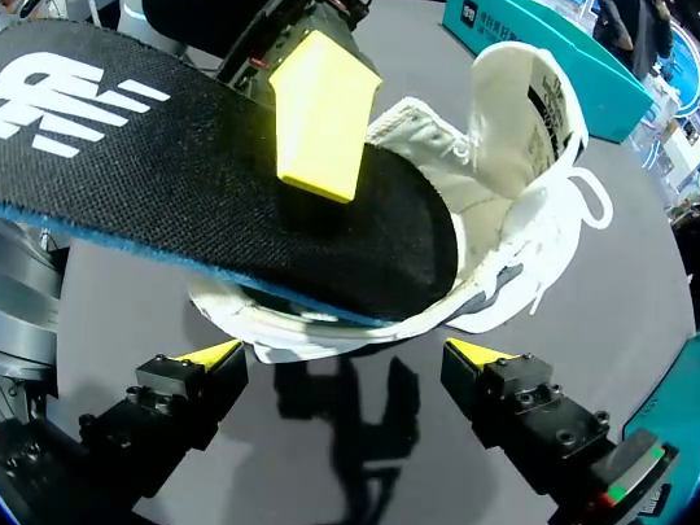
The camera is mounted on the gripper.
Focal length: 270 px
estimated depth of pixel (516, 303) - 16.6cm
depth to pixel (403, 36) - 36.8cm
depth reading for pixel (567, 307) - 19.5cm
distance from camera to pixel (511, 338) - 18.7cm
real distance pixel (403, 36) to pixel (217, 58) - 33.6cm
